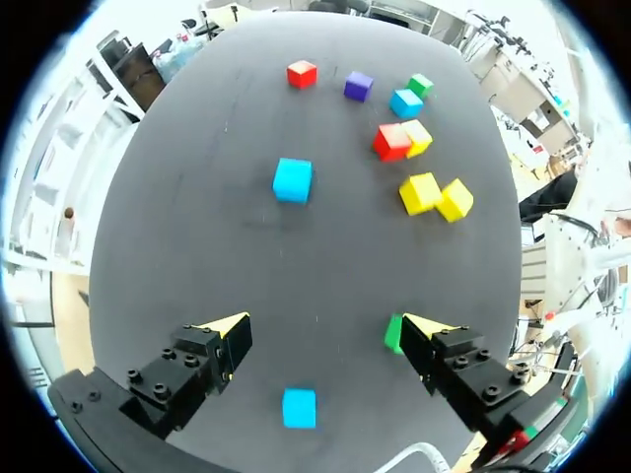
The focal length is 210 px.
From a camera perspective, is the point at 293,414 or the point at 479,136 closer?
the point at 293,414

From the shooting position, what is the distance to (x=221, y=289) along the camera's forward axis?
0.19 meters

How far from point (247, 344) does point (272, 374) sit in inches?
4.00

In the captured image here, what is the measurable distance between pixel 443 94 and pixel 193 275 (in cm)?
47.6

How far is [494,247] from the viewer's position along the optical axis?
0.701 ft

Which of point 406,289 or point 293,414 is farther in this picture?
point 406,289

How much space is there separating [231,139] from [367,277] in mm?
226

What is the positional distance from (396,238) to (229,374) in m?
0.19

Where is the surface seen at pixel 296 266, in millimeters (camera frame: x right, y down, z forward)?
(-27, 24, 195)

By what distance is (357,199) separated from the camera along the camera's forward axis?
21.1 centimetres

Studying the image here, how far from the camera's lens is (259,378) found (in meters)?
0.17

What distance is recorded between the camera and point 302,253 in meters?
0.20

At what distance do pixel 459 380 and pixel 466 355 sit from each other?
0.02m

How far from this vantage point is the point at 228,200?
202 mm

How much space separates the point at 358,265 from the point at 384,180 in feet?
0.32

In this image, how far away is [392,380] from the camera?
180 mm

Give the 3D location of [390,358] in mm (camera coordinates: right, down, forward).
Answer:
(69, 123, 184)

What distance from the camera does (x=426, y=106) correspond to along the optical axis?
0.25 metres

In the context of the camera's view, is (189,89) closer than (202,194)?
No

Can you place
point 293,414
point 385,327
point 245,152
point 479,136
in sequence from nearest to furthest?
point 293,414 < point 385,327 < point 245,152 < point 479,136

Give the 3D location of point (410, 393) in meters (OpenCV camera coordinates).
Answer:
(0.099, 0.176, 0.176)

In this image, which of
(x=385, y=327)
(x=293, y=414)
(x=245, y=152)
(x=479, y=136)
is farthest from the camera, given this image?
(x=479, y=136)

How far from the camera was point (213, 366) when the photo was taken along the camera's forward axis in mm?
66
